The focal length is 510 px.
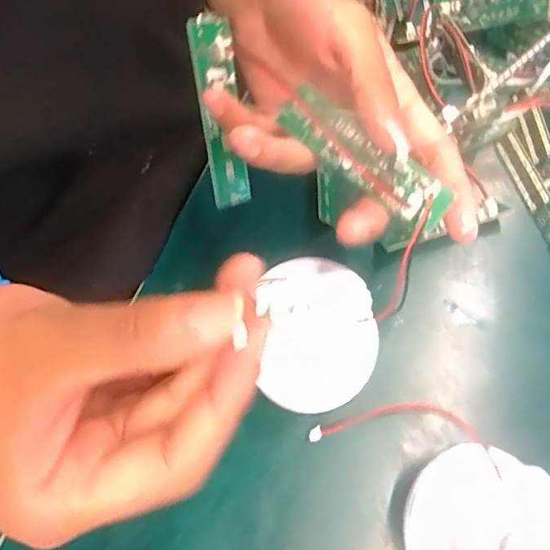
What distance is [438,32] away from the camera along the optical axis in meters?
0.329

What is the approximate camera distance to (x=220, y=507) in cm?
27.9

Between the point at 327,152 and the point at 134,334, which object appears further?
the point at 327,152

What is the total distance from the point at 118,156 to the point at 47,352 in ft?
0.550

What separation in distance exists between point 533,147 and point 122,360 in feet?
0.917

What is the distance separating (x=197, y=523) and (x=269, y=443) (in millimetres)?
49

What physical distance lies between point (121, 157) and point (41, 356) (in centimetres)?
16.8

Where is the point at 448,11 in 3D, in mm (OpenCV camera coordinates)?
(119, -181, 319)

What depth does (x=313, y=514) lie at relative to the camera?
27.3 cm

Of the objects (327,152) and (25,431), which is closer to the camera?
(25,431)

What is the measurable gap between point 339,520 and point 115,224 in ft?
0.661

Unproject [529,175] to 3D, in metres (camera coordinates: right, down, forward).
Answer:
(0.159, -0.062, 0.299)

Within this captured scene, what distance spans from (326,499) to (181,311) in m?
0.168

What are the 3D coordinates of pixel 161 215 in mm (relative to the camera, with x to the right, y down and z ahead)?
(-69, -39, 322)

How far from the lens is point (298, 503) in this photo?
0.276 m

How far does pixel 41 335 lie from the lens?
0.154 m

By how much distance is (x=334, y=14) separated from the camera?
7.91 inches

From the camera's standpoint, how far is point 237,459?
28.5 cm

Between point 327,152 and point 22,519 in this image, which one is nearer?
point 22,519

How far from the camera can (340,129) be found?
0.692ft

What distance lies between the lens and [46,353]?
0.153 metres

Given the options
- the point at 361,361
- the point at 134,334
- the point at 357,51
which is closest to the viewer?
the point at 134,334

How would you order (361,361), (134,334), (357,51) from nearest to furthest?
(134,334)
(357,51)
(361,361)
